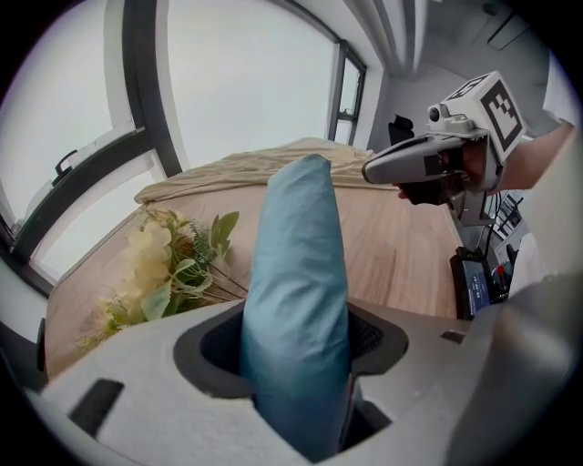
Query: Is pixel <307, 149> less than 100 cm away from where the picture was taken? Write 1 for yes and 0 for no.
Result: 1
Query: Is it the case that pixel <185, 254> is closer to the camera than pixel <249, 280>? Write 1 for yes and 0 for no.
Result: 1
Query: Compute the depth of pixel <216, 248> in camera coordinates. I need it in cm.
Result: 15.1 cm
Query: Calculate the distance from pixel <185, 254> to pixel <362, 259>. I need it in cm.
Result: 22.2 cm
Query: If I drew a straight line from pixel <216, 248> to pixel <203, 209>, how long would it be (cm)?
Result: 14.1 cm
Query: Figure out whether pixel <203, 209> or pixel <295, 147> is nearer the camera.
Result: Pixel <203, 209>
